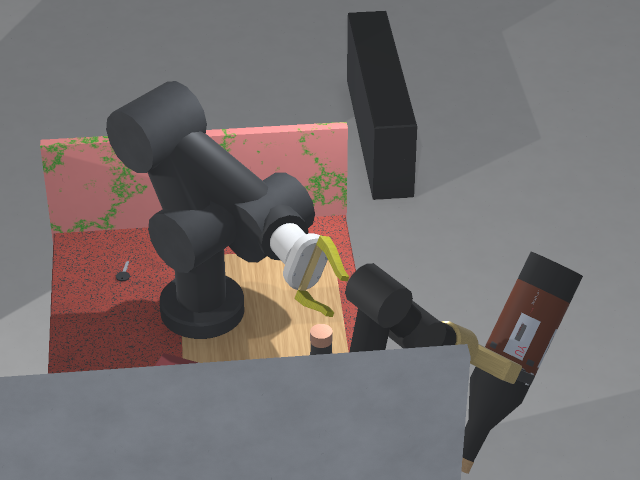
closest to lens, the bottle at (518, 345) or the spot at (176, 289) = the bottle at (518, 345)
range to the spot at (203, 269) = 2.53 m
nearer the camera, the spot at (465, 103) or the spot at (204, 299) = the spot at (204, 299)
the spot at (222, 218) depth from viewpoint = 2.50 m
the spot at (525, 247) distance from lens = 4.14 m
